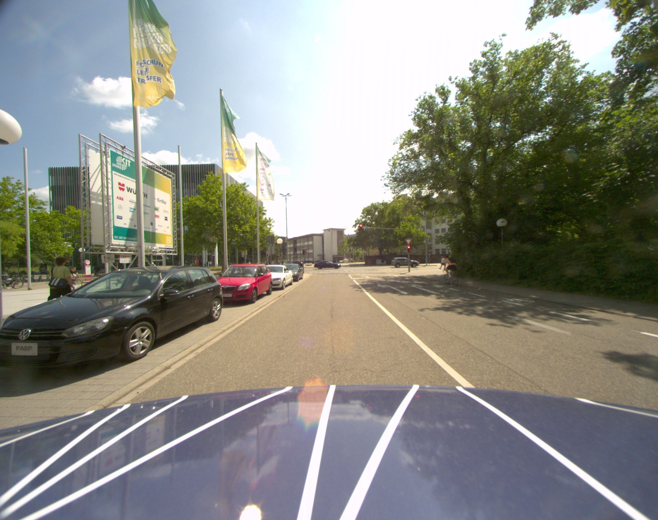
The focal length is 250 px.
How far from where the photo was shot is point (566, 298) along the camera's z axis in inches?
371

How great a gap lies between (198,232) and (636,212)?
100 feet

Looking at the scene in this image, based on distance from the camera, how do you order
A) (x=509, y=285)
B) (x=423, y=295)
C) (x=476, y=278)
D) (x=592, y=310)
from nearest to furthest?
(x=592, y=310), (x=423, y=295), (x=509, y=285), (x=476, y=278)

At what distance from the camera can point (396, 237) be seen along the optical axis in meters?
58.0

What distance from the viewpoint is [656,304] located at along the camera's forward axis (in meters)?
7.29

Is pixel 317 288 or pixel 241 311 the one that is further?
pixel 317 288

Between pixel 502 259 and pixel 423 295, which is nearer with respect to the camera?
pixel 423 295

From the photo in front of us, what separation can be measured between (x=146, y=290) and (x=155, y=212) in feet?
18.5

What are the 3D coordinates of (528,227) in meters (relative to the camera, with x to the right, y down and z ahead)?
(13.76, -2.25, 16.79)

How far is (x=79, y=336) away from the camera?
3436mm

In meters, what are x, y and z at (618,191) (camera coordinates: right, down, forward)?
(9.37, -2.22, 7.83)

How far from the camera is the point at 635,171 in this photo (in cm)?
815

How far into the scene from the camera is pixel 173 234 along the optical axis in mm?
10943

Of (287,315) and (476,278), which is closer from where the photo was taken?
(287,315)

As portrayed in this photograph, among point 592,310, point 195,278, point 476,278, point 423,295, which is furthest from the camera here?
point 476,278

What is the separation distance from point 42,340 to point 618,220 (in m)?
14.6

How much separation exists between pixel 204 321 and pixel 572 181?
1858cm

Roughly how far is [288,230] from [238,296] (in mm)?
40186

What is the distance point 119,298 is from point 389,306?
748cm

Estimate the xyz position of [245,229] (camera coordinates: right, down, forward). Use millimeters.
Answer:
(-9209, -3357, 27441)

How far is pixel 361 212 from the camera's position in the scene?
64997mm

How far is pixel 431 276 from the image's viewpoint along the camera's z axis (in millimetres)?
21800

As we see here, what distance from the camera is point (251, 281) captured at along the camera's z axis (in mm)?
9603
